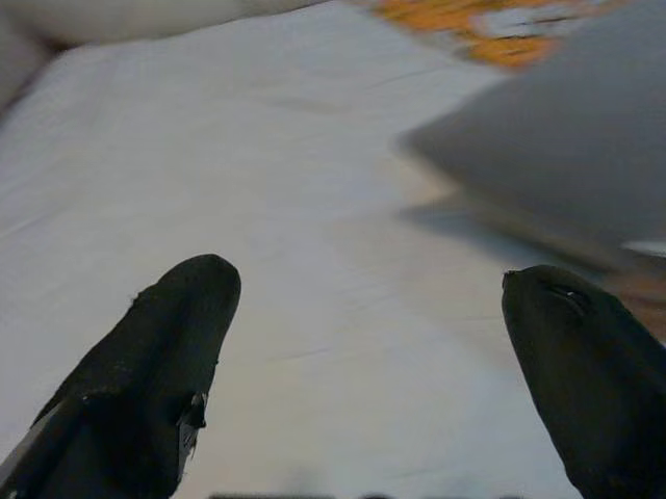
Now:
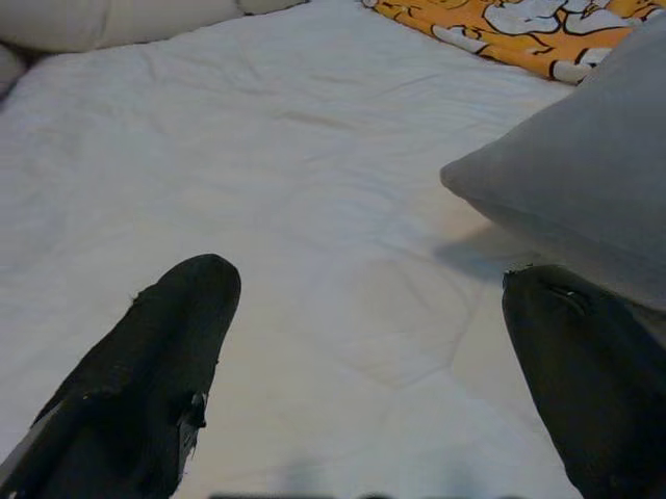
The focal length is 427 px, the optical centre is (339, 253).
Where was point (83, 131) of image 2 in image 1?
[102, 111]
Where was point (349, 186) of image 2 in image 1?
[327, 161]
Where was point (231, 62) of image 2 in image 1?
[236, 57]
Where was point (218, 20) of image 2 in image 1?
[227, 19]
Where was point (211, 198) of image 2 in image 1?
[209, 167]
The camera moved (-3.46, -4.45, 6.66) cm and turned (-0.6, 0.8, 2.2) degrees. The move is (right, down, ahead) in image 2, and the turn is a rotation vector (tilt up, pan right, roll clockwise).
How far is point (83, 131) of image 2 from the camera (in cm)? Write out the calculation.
In image 1: (102, 111)
Lens distortion: small
Corrected for the turn = (102, 111) rotated by (0.6, -0.8, -2.2) degrees = (88, 114)
Shift in y = 114 − 131 = -17 px
Pixels from centre = 114 − 253 = -139 px
Depth = (focal length × move down − pixels from centre × move ahead) ÷ shift = (427 × (-4.45) − (-139) × 6.66) ÷ (-17) = (-1900.15 − (-925.74)) ÷ (-17) = -974.41 ÷ (-17) = 57.3 cm
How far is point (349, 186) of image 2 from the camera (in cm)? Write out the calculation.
In image 1: (327, 161)
Lens distortion: small
Corrected for the turn = (327, 161) rotated by (0.6, -0.8, -2.2) degrees = (317, 157)
Shift in x = 317 − 349 = -32 px
Pixels from centre = 317 − 339 = -22 px
Depth = (focal length × move right − pixels from centre × move ahead) ÷ shift = (427 × (-3.46) − (-22) × 6.66) ÷ (-32) = (-1477.42 − (-146.52)) ÷ (-32) = -1330.9 ÷ (-32) = 41.6 cm
